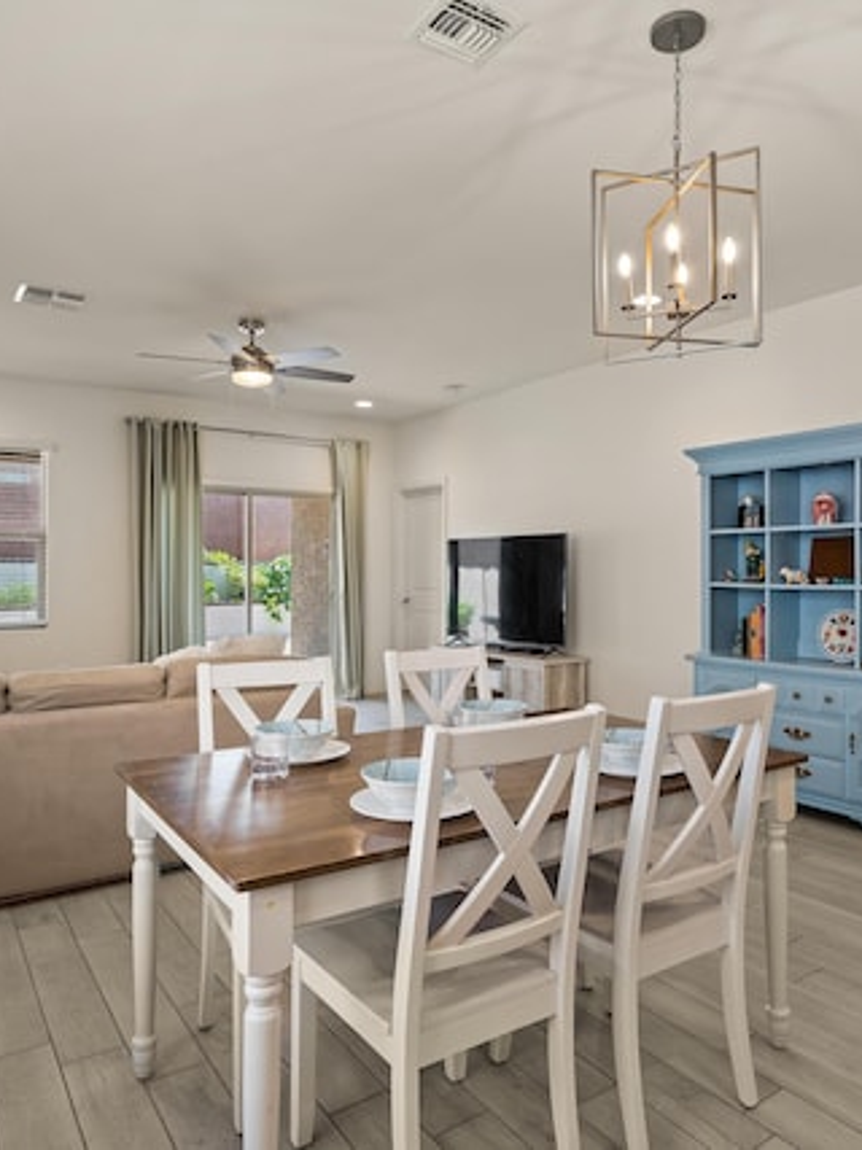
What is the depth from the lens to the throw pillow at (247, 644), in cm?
368.5
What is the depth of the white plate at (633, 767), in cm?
201.8
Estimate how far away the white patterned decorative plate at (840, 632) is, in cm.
432.8
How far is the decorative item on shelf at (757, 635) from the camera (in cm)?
456.6
